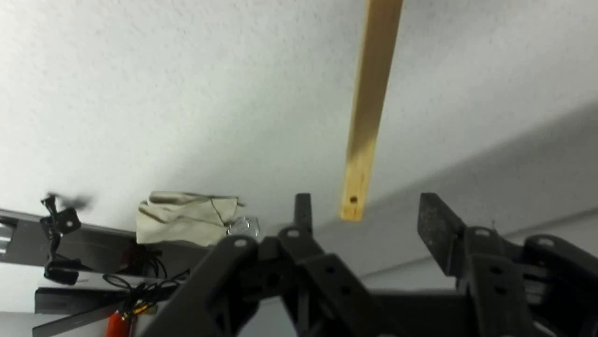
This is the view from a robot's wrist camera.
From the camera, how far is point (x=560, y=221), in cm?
40.5 centimetres.
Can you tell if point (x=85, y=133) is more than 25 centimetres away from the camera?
Yes.
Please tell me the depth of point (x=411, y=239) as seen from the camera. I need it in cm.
52.7 centimetres.
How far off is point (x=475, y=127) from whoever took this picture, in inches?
16.3 inches.
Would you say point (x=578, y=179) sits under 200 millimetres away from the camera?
No.
